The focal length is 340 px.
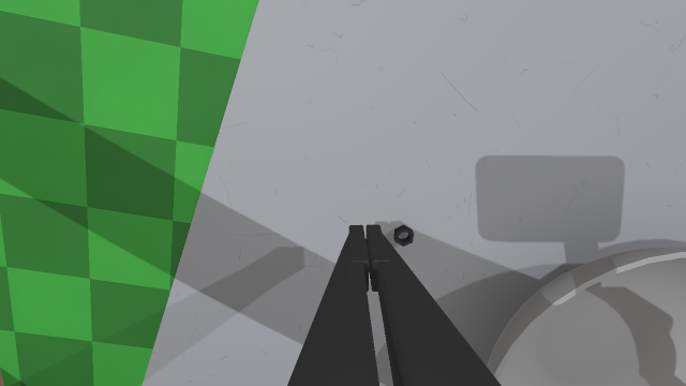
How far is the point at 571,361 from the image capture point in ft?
0.718

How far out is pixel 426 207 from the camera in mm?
187

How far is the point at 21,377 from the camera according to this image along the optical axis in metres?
0.214

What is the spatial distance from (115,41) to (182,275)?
0.122m

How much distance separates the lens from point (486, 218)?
190 millimetres

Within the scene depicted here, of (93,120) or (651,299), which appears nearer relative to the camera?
(93,120)

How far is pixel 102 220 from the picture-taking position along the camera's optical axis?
183mm

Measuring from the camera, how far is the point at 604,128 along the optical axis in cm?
17.6

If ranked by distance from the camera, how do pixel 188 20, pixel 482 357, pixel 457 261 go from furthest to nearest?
pixel 482 357
pixel 457 261
pixel 188 20

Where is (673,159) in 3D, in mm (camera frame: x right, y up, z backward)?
(176, 18, -183)

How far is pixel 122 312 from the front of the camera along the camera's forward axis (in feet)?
0.661

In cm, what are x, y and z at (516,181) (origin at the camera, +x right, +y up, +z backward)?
(9.2, 0.6, -18.4)

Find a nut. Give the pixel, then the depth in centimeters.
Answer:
(406, 239), 19.0 centimeters

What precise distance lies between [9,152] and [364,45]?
0.599 feet

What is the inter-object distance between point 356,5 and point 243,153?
8.8 centimetres

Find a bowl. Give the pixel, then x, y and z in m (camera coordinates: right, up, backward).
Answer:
(601, 325), at (0.158, -0.081, -0.211)

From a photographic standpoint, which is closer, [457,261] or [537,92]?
[537,92]

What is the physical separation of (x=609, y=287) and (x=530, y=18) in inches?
6.25

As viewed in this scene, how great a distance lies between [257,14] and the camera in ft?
0.508
